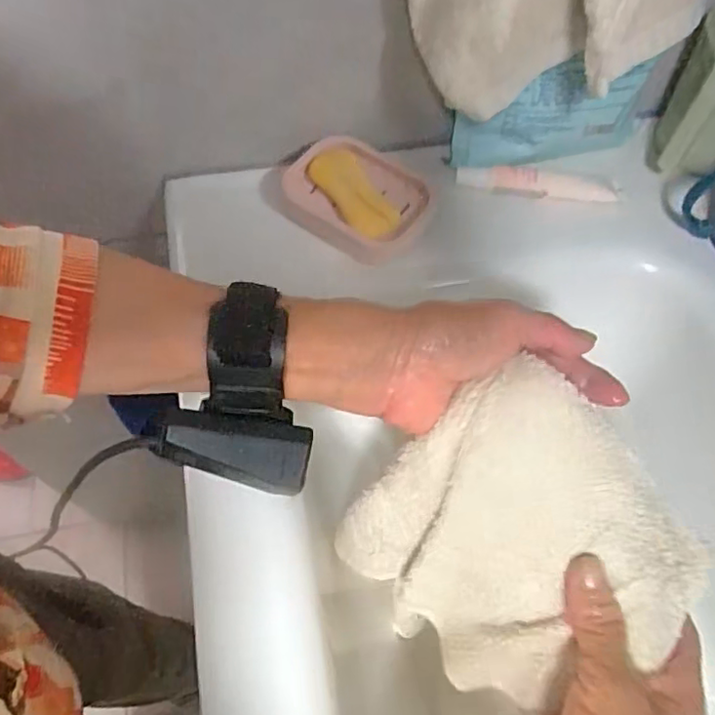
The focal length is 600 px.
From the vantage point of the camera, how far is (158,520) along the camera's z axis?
47.77 inches

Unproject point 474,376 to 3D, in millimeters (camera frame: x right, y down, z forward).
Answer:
(59, 9, 302)

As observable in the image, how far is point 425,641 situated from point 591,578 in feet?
0.54

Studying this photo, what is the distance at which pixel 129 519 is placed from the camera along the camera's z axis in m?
1.20

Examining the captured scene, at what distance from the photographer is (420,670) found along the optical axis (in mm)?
412

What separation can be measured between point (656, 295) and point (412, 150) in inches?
8.95

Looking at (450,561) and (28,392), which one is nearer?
(28,392)

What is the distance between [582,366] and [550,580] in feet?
0.37

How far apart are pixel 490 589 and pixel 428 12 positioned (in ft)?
1.17

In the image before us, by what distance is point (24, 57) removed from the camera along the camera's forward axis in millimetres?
396

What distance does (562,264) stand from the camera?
18.80 inches

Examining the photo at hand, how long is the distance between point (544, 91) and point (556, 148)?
62 mm

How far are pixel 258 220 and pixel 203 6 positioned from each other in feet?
0.54

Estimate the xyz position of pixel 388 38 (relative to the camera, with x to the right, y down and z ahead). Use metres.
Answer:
(0.022, -0.224, 0.423)

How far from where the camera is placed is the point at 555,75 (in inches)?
16.74

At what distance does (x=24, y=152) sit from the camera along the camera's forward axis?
0.45m

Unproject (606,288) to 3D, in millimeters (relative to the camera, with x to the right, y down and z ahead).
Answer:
(195, -54, 472)

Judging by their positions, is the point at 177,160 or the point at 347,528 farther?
the point at 177,160

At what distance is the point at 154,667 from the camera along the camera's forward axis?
0.73 metres

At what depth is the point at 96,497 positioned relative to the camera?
119.9cm

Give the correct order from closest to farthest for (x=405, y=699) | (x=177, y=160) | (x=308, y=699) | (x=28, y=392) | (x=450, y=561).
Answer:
1. (x=28, y=392)
2. (x=450, y=561)
3. (x=308, y=699)
4. (x=405, y=699)
5. (x=177, y=160)

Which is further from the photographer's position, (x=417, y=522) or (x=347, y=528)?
(x=347, y=528)

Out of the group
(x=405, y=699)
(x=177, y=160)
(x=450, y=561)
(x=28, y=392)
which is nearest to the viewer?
(x=28, y=392)
